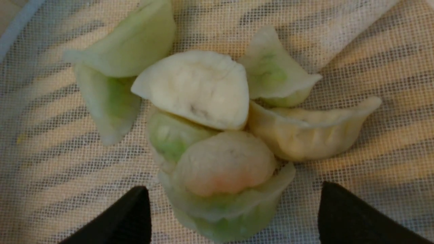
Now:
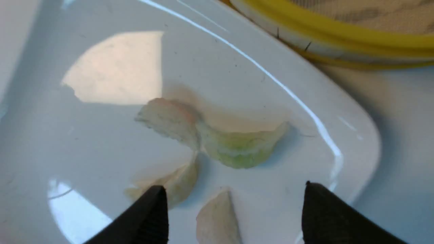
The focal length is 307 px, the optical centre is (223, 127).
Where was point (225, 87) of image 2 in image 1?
out of view
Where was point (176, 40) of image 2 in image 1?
out of view
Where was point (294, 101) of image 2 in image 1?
out of view
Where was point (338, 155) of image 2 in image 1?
out of view
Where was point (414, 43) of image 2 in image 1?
out of view
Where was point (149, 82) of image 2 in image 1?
out of view
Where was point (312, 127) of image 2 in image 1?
out of view
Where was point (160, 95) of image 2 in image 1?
out of view
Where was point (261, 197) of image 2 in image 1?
out of view
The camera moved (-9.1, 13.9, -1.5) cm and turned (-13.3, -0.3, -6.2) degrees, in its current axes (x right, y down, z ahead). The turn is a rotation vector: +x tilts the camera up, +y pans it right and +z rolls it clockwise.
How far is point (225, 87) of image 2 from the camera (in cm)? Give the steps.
Match in image 1: out of view, so can't triangulate
Depth ~ 20.2 cm
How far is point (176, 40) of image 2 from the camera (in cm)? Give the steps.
Match in image 1: out of view, so can't triangulate
Depth ~ 20.1 cm
